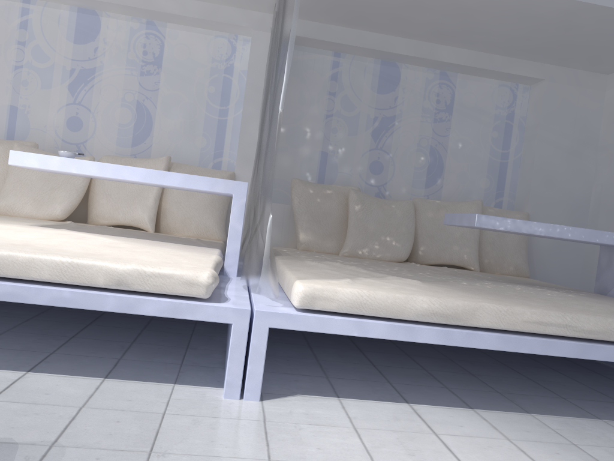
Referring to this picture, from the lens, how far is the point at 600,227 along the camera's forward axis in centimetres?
393

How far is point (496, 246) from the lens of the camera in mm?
3806

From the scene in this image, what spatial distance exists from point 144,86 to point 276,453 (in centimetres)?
310

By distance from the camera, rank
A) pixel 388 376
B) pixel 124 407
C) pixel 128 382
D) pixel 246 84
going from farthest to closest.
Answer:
pixel 246 84 → pixel 388 376 → pixel 128 382 → pixel 124 407

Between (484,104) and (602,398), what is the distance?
98.3 inches

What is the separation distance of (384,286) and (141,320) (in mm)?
1355

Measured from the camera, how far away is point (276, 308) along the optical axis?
1.79 metres

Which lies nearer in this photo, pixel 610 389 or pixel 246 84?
pixel 610 389

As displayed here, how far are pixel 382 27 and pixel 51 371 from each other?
3.01 metres

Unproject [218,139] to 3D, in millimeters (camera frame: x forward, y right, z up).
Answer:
(3877, -645, 662)

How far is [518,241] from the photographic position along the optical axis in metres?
3.86

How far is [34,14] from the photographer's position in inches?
145

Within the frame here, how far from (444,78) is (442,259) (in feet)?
4.67

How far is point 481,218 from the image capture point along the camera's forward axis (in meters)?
2.67

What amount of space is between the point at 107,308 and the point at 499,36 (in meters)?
3.12

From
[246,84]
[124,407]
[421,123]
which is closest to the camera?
[124,407]

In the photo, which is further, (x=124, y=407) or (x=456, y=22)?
(x=456, y=22)

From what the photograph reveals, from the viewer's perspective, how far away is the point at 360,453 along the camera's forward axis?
1.44 m

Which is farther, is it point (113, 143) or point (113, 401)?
point (113, 143)

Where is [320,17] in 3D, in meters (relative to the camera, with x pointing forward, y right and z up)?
(3.65, 0.09, 1.46)

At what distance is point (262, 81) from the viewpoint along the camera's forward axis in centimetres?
371

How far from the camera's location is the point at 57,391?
1.61m

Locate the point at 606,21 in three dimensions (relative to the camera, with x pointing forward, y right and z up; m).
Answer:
(3.15, 1.78, 1.23)
